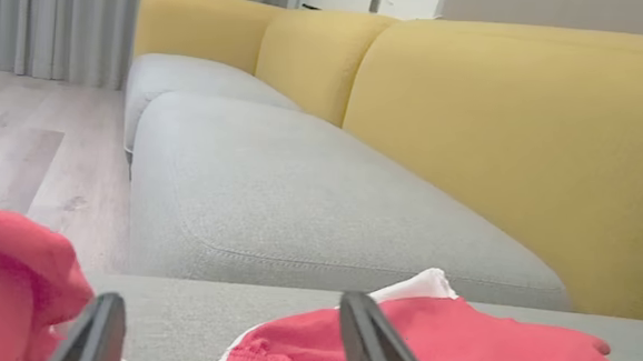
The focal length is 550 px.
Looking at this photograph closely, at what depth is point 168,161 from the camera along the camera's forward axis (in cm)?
89.4

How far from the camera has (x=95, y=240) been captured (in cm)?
125.0

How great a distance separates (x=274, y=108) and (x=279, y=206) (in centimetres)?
84.9

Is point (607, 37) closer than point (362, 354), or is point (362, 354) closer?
point (362, 354)

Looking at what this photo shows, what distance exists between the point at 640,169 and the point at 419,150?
54.1 cm

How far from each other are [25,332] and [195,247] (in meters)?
0.42

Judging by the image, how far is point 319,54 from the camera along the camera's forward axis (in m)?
1.95

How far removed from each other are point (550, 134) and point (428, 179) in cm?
31.4

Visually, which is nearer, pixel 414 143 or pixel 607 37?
pixel 607 37

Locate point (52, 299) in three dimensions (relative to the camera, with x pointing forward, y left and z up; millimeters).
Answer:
(202, 107, -47)

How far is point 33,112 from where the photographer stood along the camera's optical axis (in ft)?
7.70

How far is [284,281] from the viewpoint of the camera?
610mm

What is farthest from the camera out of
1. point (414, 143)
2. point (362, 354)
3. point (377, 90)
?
point (377, 90)

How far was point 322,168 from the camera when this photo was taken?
36.10 inches

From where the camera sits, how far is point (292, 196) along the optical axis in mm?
745

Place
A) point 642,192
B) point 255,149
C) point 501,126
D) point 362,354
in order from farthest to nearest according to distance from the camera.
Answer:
point 501,126 > point 255,149 > point 642,192 > point 362,354

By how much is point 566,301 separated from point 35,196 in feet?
4.25

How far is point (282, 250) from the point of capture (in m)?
0.63

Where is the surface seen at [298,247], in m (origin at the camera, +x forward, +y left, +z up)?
(0.638, 0.026, -0.078)

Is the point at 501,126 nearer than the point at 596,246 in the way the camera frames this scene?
No

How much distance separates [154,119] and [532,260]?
0.87 meters

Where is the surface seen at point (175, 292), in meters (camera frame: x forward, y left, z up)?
(0.381, 0.105, -0.081)

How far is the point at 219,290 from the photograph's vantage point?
40.4cm
